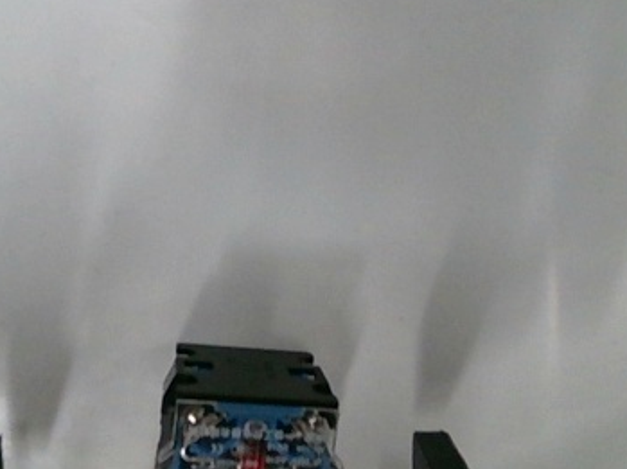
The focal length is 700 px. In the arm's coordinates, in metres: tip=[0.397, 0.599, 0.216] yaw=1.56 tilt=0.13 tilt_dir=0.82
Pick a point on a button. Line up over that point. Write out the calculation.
Button: at (247, 462)
Spot straight below the gripper: (208, 444)
Gap right in the picture ≈ 0.006 m
Gap up in the picture ≈ 0.013 m (as if seen from straight overhead; perspective puts the point's pixel below the landing spot)
Picture right, in the arm's axes = (cos(yaw), sin(yaw)) = (cos(1.56), sin(1.56)) = (0.011, 1.000)
Picture up, in the arm's axes = (-sin(yaw), cos(yaw)) = (-1.000, 0.011)
Move = gap right * picture right + gap up * picture up = 0.006 * (0.011, 1.000) + 0.013 * (-1.000, 0.011) = (-0.013, 0.006) m
New position = tip + move = (0.397, 0.599) + (-0.013, 0.006) = (0.384, 0.605) m
Distance to move = sqrt((-0.013)^2 + 0.006^2) = 0.014 m
Lined up to begin with (within 0.02 m)? 0.014 < 0.02, so yes
